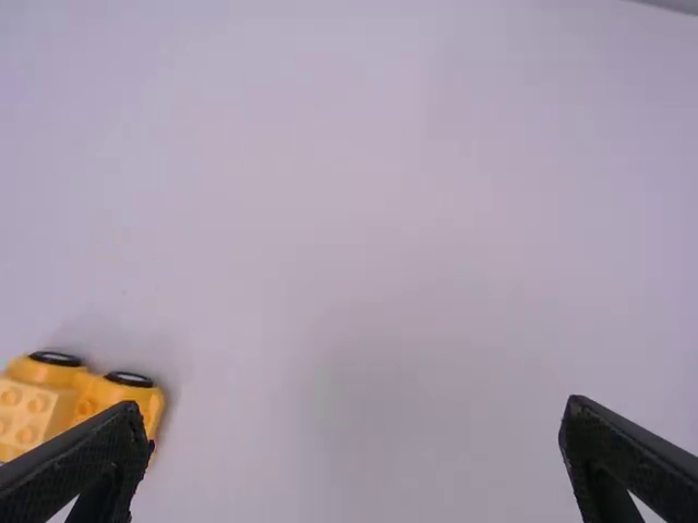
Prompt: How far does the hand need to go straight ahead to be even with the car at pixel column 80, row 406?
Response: Approx. 0.112 meters.

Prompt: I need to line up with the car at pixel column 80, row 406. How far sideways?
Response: For the car at pixel column 80, row 406: 0.156 meters to the left.

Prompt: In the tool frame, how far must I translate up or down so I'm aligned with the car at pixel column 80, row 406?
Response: In the gripper's own frame, the vertical correction needed to align with the car at pixel column 80, row 406 is 0.106 meters down.

